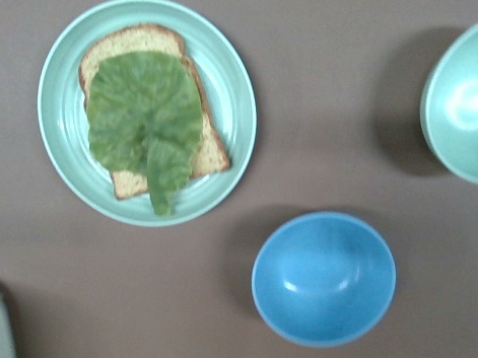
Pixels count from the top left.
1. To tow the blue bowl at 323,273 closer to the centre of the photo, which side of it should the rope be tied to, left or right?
left
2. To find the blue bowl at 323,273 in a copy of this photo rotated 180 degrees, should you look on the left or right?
left
